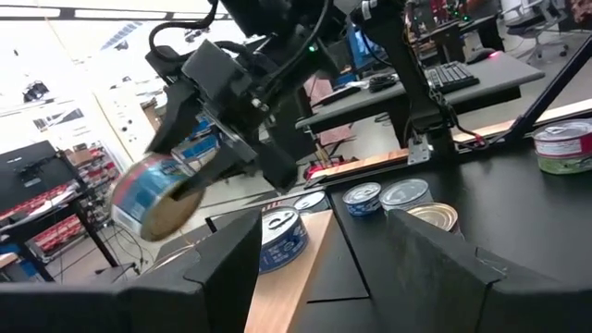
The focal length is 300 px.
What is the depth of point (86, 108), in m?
4.48
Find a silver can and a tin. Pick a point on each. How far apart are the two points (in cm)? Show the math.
Silver can: at (405, 194), depth ~ 51.2 cm
Tin: at (284, 236), depth ~ 30.8 cm
Difference across the image ~ 19.9 cm
Depth difference = 51.2 - 30.8 = 20.4 cm
Total distance = sqrt(difference across the image**2 + depth difference**2) = sqrt(19.9**2 + 20.4**2) = 28.5 cm
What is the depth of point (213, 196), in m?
4.32
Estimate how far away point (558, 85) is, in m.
0.57
